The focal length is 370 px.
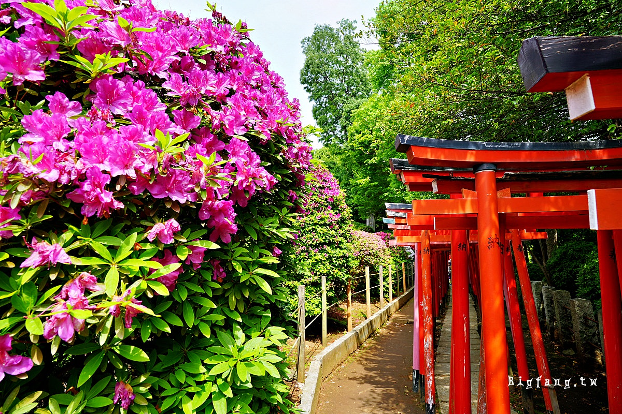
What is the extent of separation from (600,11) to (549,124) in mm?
2056

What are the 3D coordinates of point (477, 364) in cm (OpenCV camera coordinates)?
(380, 359, 842)

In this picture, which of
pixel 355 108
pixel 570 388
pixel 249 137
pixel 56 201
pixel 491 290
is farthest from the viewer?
pixel 355 108

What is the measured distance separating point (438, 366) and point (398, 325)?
3987 mm

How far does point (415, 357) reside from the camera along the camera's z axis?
21.9 feet

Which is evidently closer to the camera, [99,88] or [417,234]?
[99,88]

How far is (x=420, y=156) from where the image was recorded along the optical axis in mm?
3141

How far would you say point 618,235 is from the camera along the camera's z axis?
3.34 m

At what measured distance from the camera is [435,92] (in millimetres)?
6707

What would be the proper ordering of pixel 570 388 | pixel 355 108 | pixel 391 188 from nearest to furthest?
1. pixel 570 388
2. pixel 391 188
3. pixel 355 108

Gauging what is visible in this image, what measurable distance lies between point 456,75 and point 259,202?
4.94m

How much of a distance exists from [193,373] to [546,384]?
5.00 m

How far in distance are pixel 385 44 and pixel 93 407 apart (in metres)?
8.29

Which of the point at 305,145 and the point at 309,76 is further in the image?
the point at 309,76

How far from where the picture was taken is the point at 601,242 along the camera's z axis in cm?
380

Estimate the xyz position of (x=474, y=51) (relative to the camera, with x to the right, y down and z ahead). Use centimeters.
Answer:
(243, -232, 549)

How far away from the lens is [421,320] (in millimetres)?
6918

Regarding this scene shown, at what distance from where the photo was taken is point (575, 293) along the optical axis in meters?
9.44

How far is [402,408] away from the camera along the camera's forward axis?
5930 millimetres

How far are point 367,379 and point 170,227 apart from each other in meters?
6.73

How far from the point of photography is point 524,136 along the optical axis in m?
6.39

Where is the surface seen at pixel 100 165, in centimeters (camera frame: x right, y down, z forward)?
(-75, -15, 132)

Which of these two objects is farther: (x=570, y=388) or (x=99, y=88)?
(x=570, y=388)
